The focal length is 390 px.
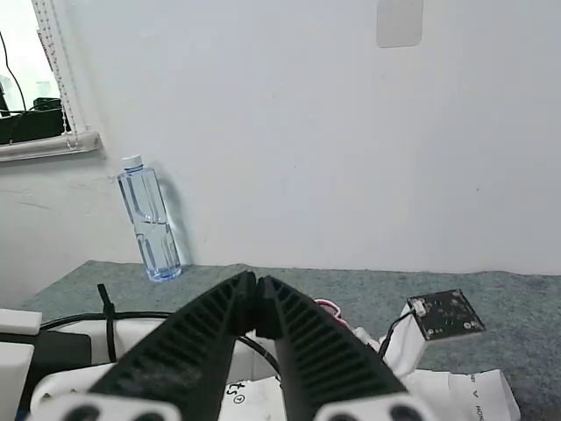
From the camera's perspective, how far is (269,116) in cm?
61.0

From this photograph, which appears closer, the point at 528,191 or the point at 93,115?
the point at 528,191

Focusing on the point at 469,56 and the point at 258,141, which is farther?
the point at 258,141

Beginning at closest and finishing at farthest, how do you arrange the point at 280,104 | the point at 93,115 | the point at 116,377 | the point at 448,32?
the point at 116,377, the point at 448,32, the point at 280,104, the point at 93,115

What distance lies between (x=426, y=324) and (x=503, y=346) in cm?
24.8

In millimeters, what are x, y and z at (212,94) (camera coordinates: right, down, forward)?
(-122, -186, 630)

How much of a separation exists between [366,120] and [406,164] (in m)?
0.084

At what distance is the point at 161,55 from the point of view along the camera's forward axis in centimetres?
63.8

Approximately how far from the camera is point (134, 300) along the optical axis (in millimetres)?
668

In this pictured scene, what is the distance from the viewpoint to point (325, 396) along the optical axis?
8.4 centimetres

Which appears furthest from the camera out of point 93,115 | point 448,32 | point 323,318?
point 93,115

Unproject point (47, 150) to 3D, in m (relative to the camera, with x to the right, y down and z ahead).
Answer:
(-0.471, -0.118, 0.773)

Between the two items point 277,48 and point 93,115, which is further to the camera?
point 93,115

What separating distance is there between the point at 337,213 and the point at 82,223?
546 millimetres

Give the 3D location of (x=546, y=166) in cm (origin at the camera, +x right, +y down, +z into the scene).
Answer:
(32.8, -5.7, 50.6)

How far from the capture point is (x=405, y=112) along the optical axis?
0.539 metres

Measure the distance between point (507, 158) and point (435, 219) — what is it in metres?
0.125

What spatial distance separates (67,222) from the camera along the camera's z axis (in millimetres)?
845

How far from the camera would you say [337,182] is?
609 mm

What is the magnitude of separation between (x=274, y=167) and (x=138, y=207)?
256 mm

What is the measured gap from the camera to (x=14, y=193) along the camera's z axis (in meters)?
0.869

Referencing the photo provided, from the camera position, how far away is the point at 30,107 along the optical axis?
3.052ft

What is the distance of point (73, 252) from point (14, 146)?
0.246m
